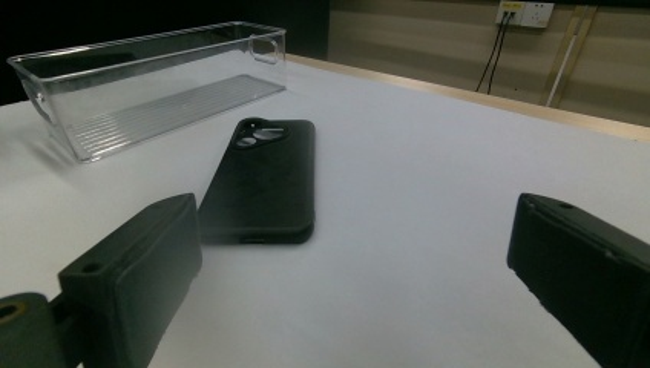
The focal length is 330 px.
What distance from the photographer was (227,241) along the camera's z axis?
0.686ft

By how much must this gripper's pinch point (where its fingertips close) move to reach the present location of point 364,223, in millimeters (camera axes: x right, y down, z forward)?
(17, 20, 110)

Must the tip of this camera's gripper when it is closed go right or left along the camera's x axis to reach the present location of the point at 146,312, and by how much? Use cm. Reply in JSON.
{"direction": "left", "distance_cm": 4.1}

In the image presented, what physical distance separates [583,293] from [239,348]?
135mm

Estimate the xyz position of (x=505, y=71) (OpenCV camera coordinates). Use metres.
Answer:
(0.729, -0.453, 1.337)

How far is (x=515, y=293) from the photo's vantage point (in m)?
0.17

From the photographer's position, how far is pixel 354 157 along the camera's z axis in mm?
293

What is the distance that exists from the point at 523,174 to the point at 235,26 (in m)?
0.38

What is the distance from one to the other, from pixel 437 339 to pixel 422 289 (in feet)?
0.09

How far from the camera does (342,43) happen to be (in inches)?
66.81

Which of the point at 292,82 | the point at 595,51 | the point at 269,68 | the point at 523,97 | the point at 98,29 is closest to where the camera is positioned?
the point at 269,68

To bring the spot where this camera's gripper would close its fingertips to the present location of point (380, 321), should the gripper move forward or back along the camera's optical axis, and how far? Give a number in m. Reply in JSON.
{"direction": "forward", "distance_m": 0.050}

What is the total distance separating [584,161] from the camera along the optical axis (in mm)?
280

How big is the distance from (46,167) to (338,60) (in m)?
1.64

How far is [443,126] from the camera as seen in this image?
339 mm

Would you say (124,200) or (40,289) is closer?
(40,289)

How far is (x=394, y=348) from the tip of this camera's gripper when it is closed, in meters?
0.08

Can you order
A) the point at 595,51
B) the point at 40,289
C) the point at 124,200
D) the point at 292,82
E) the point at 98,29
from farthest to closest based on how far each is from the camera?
the point at 595,51 → the point at 98,29 → the point at 292,82 → the point at 124,200 → the point at 40,289

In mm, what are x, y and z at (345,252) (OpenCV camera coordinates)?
(13, 41, 201)

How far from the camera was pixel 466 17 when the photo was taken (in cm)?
132.1

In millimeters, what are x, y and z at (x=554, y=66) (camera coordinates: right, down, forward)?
(859, -437, 1236)

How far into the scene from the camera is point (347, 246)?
0.672 feet

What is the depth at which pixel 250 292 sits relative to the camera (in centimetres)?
17.7

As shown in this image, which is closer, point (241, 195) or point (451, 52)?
point (241, 195)

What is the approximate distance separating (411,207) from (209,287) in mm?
141

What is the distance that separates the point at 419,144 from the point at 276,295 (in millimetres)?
200

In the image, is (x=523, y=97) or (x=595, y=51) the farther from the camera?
(x=523, y=97)
